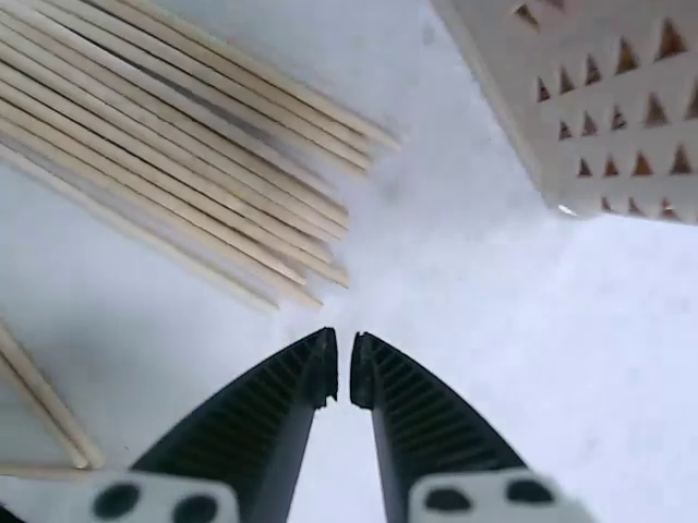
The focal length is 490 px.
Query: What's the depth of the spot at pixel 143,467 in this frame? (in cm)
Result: 8.0
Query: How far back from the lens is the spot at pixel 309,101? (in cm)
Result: 19.6
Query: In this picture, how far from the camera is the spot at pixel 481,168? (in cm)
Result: 20.7
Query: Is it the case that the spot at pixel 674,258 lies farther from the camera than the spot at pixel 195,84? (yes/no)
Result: Yes
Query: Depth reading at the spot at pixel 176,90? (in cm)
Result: 19.0
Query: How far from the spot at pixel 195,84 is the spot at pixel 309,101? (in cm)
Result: 4.4
